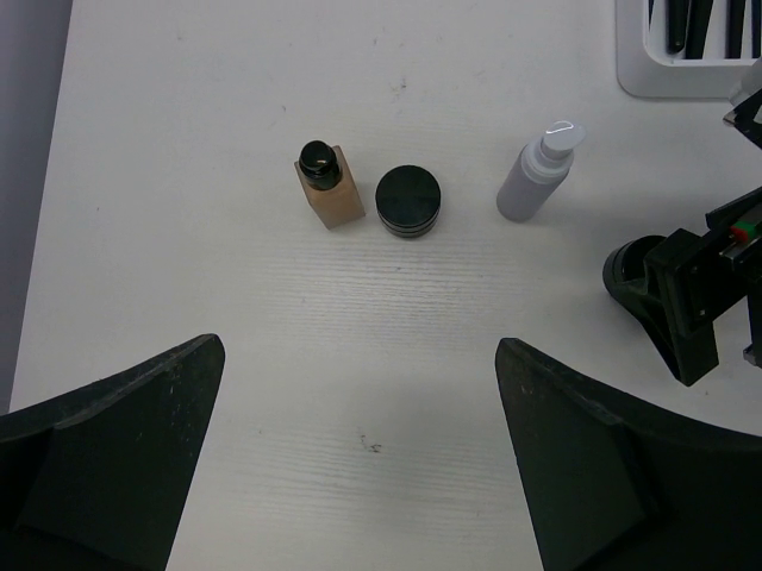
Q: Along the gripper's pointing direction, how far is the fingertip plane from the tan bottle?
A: about 139 mm
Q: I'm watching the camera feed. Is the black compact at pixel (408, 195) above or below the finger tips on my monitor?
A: above
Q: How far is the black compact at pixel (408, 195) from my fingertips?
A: about 187 mm
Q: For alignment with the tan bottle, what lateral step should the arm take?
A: 25 mm left
